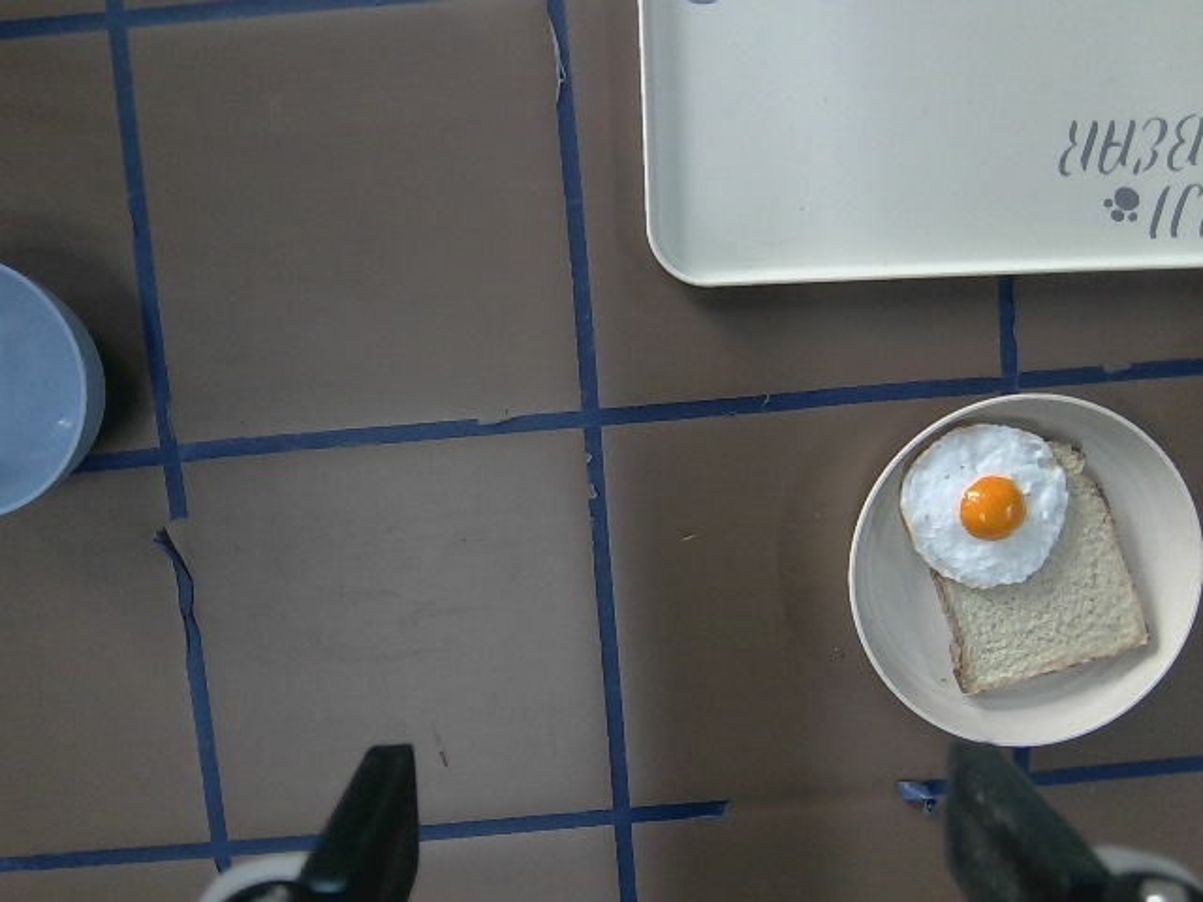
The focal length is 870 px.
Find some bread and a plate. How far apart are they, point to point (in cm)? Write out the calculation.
Bread: at (1076, 611), depth ≈ 48.9 cm
Plate: at (905, 630), depth ≈ 49.8 cm
Difference across the image ≈ 9.4 cm
Depth difference = 49.8 - 48.9 = 0.9 cm
Straight-line distance = sqrt(difference across the image^2 + depth difference^2) = sqrt(9.4^2 + 0.9^2) = 9.4 cm
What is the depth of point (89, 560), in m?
0.500
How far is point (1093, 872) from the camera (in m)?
0.110
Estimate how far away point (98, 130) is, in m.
0.478
